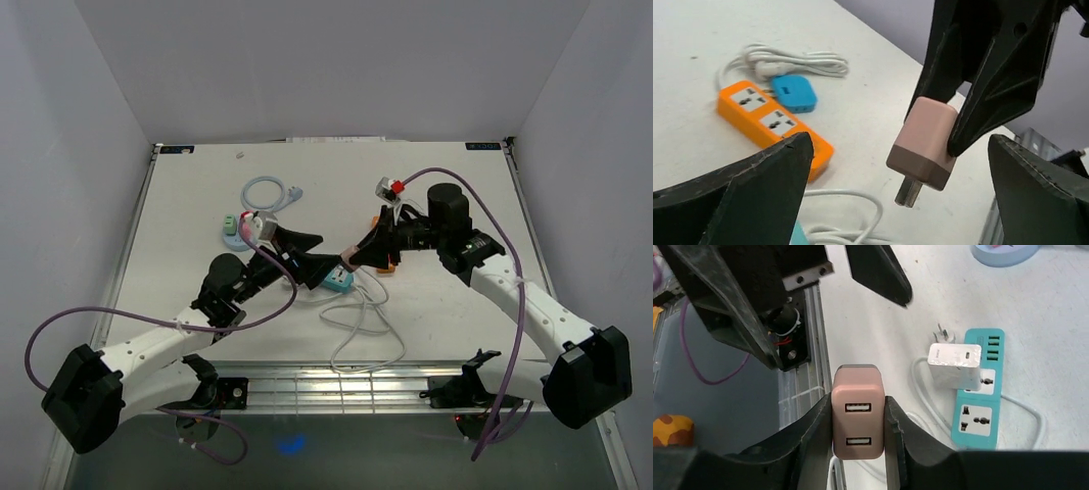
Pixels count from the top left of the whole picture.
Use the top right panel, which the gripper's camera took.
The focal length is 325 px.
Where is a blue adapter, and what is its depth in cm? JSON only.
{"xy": [793, 91], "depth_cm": 47.9}
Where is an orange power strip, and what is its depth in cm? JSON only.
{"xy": [768, 119], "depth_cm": 40.4}
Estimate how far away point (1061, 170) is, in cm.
9.7
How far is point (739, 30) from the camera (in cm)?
54.5
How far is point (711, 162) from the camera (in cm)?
36.5
